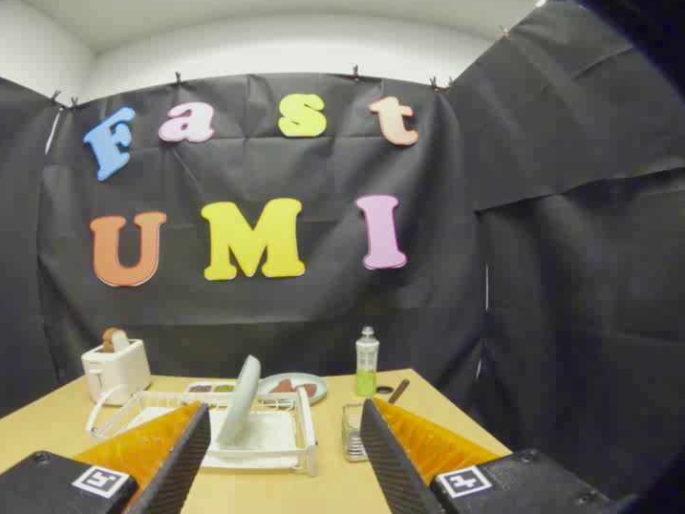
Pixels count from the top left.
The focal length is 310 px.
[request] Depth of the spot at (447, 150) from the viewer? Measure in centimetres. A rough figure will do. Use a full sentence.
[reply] In this image, the depth of the spot at (447, 150) is roughly 123 centimetres.
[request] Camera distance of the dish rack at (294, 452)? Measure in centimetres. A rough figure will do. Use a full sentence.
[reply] The image puts the dish rack at (294, 452) at a depth of 37 centimetres.
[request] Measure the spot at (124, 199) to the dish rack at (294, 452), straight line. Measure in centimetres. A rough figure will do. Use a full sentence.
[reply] The distance of the spot at (124, 199) from the dish rack at (294, 452) is about 109 centimetres.
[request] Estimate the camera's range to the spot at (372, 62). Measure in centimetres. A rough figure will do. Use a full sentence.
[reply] In this image, the depth of the spot at (372, 62) is roughly 123 centimetres.
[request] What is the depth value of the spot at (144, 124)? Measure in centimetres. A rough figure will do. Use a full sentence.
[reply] The camera is separated from the spot at (144, 124) by 95 centimetres.
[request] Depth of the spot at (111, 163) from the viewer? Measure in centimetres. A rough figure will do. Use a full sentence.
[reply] The spot at (111, 163) appears at a camera distance of 90 centimetres.
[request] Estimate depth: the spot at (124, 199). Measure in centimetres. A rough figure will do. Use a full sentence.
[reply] The range from the camera to the spot at (124, 199) is 91 centimetres.
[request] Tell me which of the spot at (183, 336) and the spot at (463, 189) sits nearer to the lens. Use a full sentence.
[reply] Between the spot at (183, 336) and the spot at (463, 189), the one more in the foreground is the spot at (183, 336).
